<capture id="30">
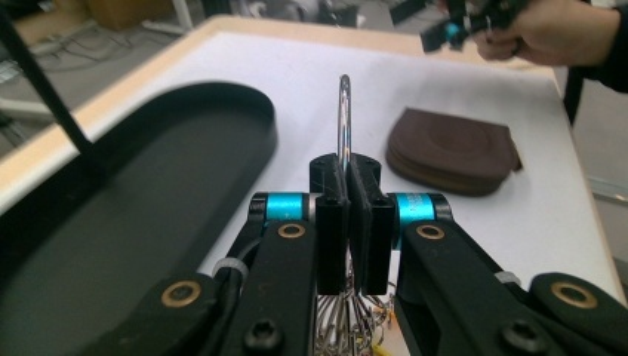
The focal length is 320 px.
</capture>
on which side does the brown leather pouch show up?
right
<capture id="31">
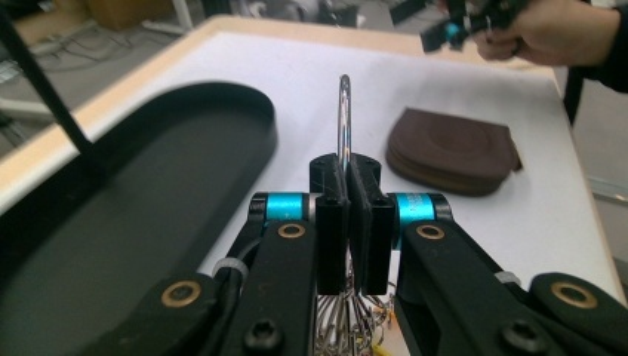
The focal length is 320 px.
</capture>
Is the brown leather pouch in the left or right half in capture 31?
right
